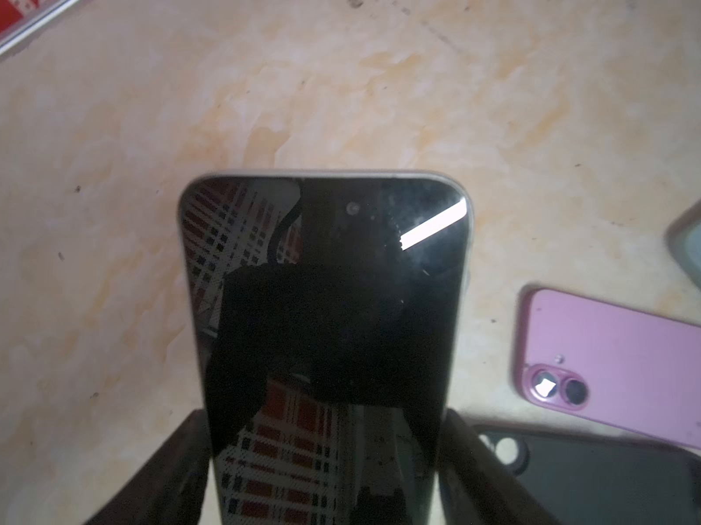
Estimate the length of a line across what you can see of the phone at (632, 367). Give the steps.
Actual size ~ 7.4 cm
Opposite edges: (618, 426), (646, 313)
Size in pixels = sqrt((646 - 618)**2 + (426 - 313)**2) = 116 px
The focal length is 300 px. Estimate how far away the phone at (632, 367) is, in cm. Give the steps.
Depth = focal length * actual size / size in pixels = 300 * 7.4 / 116 = 19.1 cm
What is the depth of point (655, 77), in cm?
23.4
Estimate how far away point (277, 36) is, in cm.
24.4
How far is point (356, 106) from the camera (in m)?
0.232
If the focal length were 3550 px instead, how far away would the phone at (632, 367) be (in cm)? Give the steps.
Depth = focal length * actual size / size in pixels = 3550 * 7.4 / 116 = 226.5 cm
